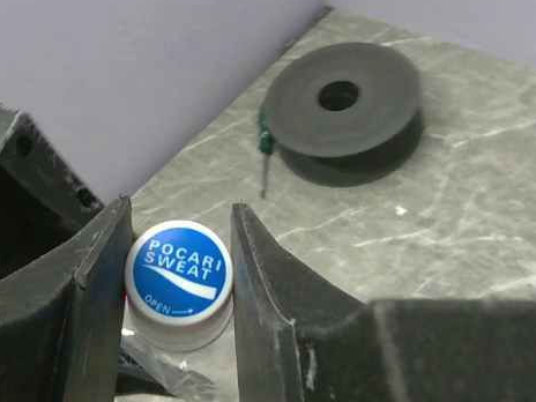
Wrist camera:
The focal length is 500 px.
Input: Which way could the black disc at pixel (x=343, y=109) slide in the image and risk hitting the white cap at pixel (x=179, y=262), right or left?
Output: Left.
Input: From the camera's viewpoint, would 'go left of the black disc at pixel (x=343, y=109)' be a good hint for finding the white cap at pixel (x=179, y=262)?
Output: Yes.
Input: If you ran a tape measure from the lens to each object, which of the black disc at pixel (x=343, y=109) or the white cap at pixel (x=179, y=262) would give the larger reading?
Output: The black disc.
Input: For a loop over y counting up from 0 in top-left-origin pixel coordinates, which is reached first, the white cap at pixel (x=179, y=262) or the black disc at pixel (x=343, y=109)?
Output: The black disc.
